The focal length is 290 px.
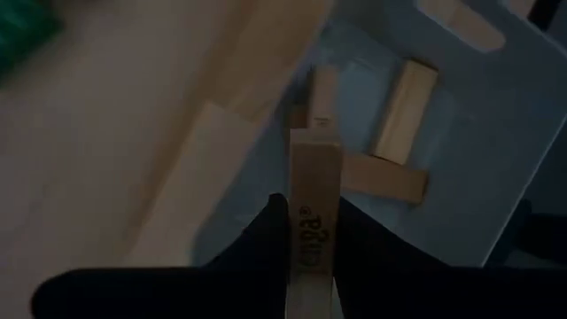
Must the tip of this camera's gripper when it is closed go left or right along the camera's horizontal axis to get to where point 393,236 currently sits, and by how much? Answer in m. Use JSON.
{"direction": "right", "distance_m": 0.017}

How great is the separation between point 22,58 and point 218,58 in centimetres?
12.6

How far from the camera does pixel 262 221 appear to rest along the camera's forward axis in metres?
0.081

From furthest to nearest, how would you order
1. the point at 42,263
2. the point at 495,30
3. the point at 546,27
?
the point at 546,27, the point at 42,263, the point at 495,30

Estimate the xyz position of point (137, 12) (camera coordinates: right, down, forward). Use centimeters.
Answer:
(-10.4, -10.5, 20.0)

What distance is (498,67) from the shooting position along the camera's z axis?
6.89 inches

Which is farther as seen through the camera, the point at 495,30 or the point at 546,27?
the point at 546,27

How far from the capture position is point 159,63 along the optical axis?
203 mm

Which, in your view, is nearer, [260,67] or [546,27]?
[260,67]

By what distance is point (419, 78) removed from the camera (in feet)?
0.676

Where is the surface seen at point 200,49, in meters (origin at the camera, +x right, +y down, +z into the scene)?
(-0.061, -0.081, 0.206)

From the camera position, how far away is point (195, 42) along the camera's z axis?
205mm

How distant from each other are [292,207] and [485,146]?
0.171 m

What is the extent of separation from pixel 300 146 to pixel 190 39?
0.170 metres

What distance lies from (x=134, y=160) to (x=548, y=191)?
0.332m

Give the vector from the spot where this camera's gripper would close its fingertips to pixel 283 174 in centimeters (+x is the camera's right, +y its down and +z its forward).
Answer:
(-1.1, -1.0, 10.6)

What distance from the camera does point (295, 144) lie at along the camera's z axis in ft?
0.248

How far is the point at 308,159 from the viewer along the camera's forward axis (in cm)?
7.6

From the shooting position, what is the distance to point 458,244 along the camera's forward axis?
0.171 meters

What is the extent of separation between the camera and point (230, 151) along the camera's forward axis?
211 millimetres

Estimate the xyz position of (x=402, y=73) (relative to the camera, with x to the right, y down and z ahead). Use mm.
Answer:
(85, -65, 208)

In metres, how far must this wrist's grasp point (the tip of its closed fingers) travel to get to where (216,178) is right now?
0.118

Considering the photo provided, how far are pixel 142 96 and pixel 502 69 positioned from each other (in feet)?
0.778

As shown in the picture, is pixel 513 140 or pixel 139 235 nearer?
pixel 513 140

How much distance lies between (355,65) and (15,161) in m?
0.250

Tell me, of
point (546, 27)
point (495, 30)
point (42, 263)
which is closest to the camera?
point (495, 30)

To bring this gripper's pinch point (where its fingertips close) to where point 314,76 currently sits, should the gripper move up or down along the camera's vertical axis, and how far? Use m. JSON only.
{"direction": "up", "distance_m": 0.070}
